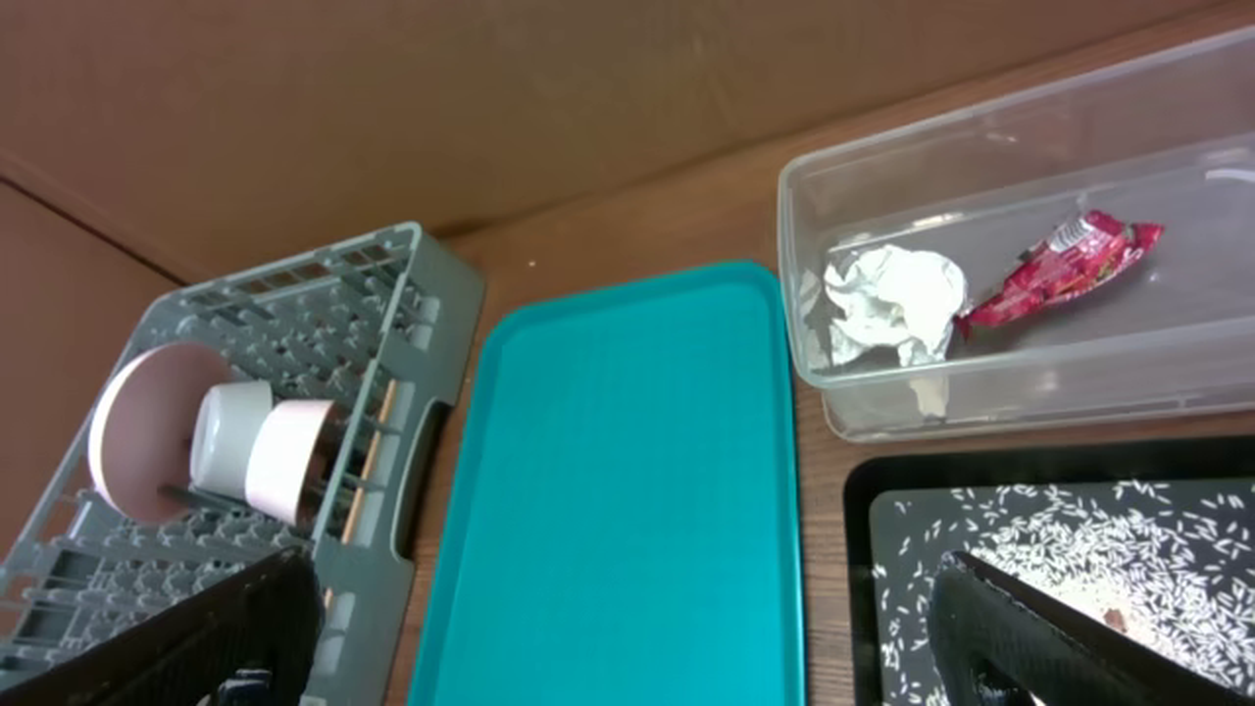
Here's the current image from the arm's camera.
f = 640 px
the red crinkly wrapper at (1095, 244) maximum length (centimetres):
11.9
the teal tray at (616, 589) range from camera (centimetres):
47.0
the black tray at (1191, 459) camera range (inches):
13.6
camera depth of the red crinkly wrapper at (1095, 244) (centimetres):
42.0
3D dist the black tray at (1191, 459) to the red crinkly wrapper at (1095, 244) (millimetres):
150
